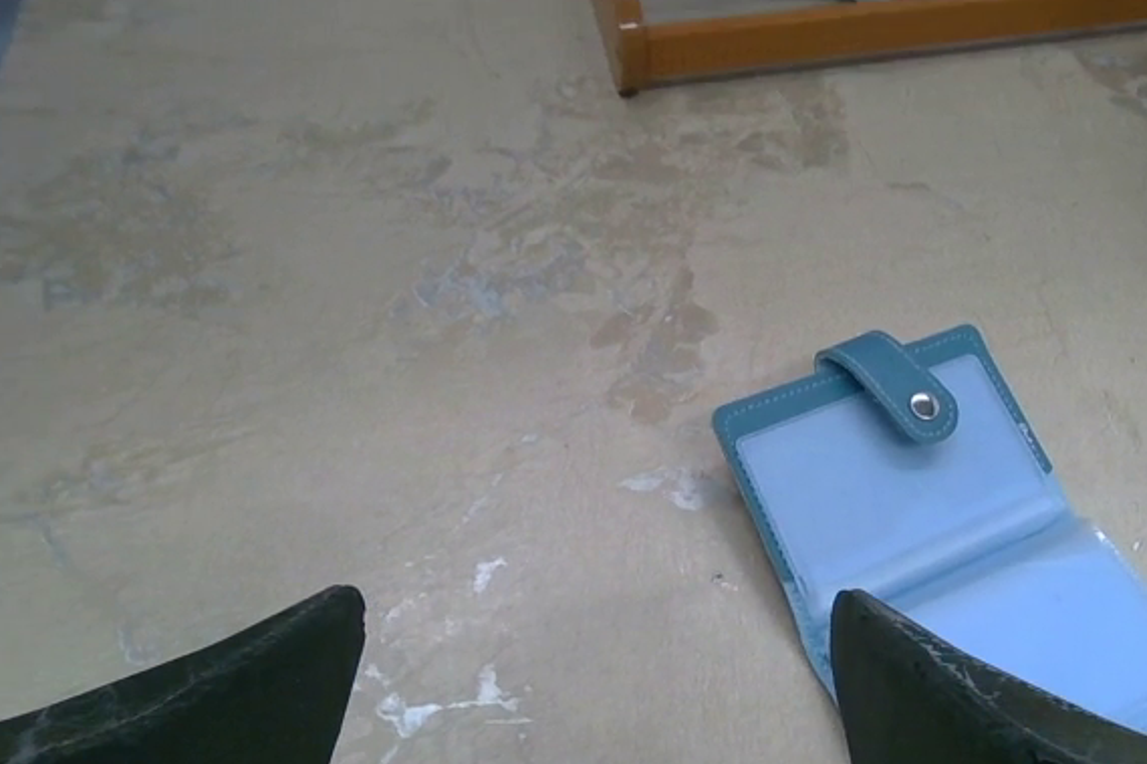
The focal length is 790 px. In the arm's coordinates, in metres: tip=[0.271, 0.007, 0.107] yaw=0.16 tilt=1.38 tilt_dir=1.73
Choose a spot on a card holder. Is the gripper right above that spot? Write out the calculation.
Card holder: at (894, 470)
Going straight down, the gripper lands at: (618, 728)
Offset right in the picture ≈ 0.088 m
Offset up in the picture ≈ 0.075 m
Picture right, in the arm's axes = (cos(yaw), sin(yaw)) = (cos(0.16), sin(0.16)) = (0.987, 0.159)
Picture up, in the arm's axes = (-sin(yaw), cos(yaw)) = (-0.159, 0.987)
Move = offset right × picture right + offset up × picture up = 0.088 × (0.987, 0.159) + 0.075 × (-0.159, 0.987) = (0.075, 0.088) m
Target = tip + move = (0.271, 0.007) + (0.075, 0.088) = (0.346, 0.095) m
Distance to move = √(0.075² + 0.088²) = 0.116 m
Lined up (within 0.02 m)? 0.116 ≥ 0.02, so no
